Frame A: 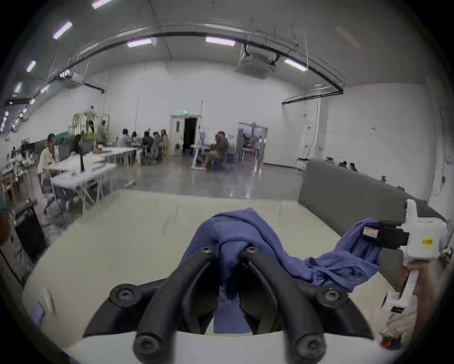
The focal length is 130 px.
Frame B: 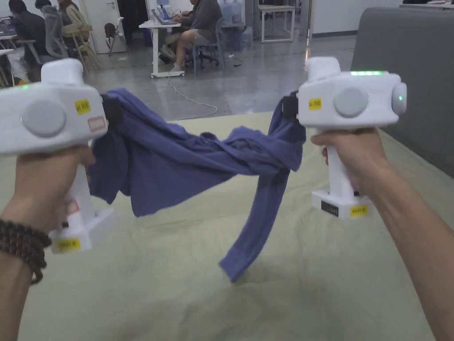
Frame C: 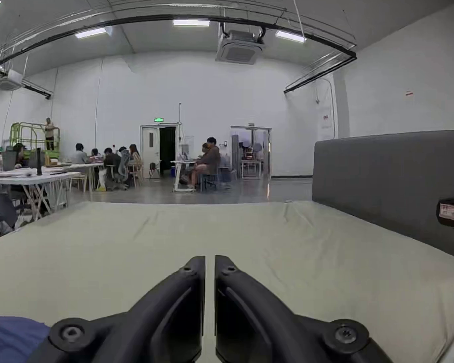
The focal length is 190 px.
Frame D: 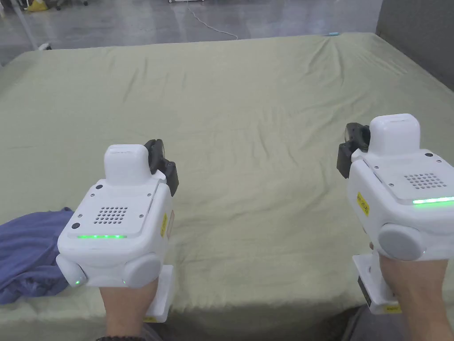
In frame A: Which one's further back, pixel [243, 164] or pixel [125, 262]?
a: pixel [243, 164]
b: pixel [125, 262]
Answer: a
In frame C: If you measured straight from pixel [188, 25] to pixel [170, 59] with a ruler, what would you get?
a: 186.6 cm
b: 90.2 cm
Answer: a
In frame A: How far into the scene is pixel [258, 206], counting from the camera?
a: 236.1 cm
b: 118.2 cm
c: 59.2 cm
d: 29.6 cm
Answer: b
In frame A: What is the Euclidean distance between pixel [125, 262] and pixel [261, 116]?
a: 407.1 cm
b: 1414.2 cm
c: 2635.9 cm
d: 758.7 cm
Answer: d
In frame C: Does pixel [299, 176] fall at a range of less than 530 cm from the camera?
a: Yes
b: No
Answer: b
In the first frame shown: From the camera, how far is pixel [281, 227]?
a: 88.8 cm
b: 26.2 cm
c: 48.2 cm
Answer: a
